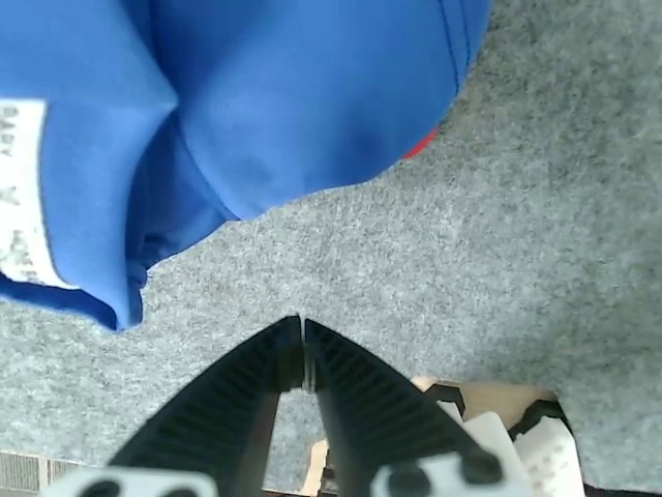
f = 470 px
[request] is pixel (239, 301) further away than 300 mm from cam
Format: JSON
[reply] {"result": false}
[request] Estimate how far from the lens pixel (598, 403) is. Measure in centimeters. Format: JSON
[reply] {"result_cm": 23.3}
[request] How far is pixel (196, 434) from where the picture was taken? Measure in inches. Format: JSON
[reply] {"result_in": 3.4}
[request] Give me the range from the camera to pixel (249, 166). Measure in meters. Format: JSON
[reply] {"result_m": 0.136}
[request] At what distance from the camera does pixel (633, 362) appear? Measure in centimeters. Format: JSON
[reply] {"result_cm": 22.7}
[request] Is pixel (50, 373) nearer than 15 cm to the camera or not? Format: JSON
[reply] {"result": false}
